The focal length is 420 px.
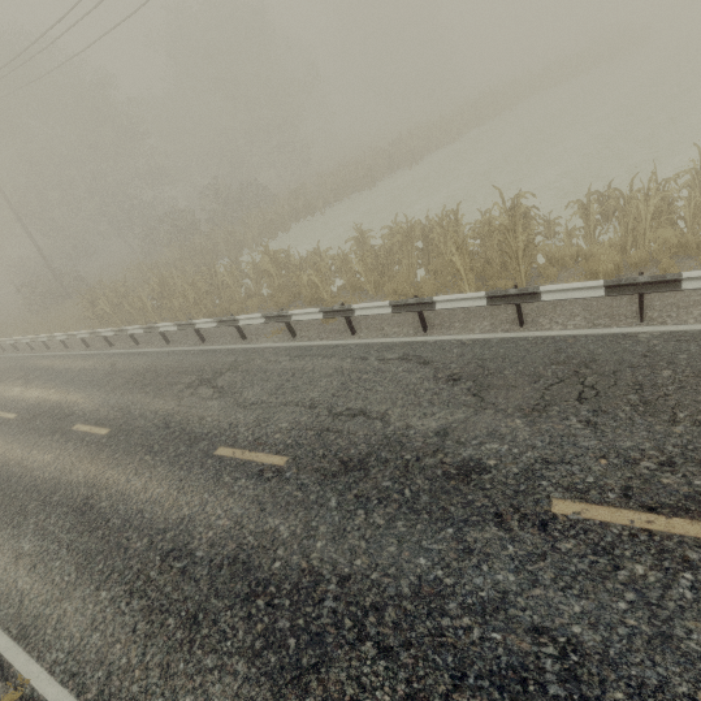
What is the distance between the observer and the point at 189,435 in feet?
28.8

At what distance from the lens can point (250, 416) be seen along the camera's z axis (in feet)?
27.8

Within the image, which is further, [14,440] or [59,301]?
[59,301]

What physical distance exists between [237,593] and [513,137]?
29982 millimetres

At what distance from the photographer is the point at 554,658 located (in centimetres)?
340

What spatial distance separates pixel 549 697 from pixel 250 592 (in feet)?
11.2

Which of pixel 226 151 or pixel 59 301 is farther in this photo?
pixel 226 151

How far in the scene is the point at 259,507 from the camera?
6.26m

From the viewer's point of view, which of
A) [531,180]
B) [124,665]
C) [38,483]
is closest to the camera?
[124,665]

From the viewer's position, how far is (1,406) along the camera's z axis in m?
15.2

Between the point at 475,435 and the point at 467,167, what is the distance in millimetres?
23411

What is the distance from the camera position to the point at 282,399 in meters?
8.58

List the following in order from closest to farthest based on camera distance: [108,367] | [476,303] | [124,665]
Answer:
[124,665] < [476,303] < [108,367]

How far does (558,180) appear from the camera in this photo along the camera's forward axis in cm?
1691

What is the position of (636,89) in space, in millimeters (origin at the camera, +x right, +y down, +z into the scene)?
(17733, -16138, 24775)

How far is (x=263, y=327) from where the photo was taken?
13147 millimetres

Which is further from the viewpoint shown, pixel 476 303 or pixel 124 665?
pixel 476 303

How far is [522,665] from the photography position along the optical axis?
11.4 feet

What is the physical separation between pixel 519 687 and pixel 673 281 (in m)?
5.86

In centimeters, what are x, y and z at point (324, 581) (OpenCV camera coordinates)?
(-29, 271, 485)

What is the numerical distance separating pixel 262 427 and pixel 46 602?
3.98 meters
